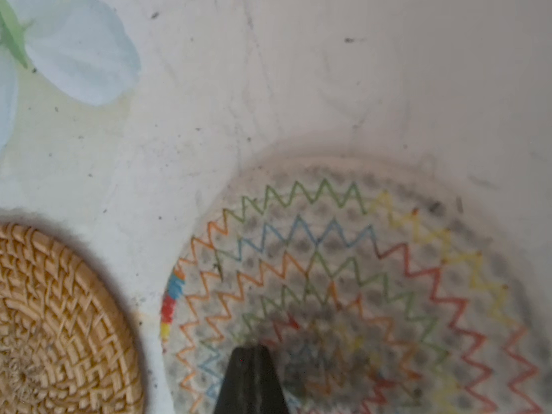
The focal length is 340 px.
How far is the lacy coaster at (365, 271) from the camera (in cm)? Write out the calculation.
True size: about 10.3 cm
Opposite edges: (162, 303), (549, 303)
Size in pixels = 549 - 162 = 387 px
Distance = focal length * true size / size in pixels = 340 * 10.3 / 387 = 9.0 cm
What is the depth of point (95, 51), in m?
0.107
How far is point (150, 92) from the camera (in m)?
0.103
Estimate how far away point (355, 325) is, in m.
0.088
